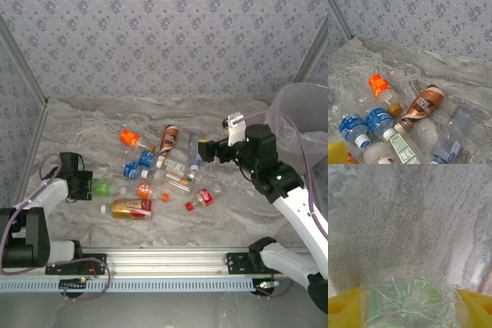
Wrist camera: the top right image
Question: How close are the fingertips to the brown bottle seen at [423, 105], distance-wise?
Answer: 0.325 metres

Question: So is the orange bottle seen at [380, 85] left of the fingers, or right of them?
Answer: left

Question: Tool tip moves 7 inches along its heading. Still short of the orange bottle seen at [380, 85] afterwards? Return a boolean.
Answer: true

